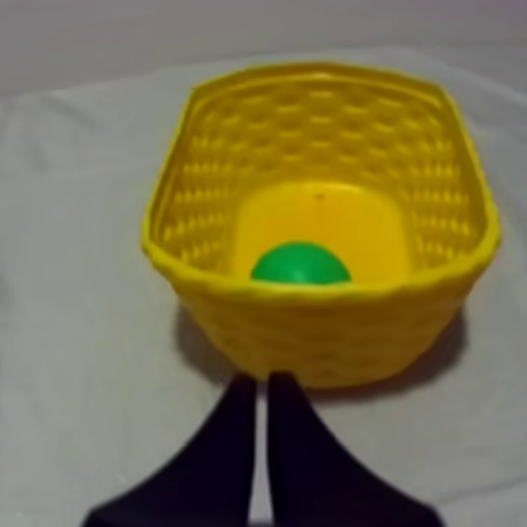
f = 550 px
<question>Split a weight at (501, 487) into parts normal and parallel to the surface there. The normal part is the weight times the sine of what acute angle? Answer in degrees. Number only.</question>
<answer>90</answer>
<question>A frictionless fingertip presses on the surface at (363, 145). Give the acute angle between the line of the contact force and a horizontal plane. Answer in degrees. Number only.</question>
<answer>7</answer>
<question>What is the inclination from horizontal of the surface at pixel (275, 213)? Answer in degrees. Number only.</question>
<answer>0</answer>
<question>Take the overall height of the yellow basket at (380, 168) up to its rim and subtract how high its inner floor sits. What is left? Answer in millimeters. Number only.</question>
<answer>102</answer>
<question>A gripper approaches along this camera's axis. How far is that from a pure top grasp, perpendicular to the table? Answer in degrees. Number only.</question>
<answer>44</answer>
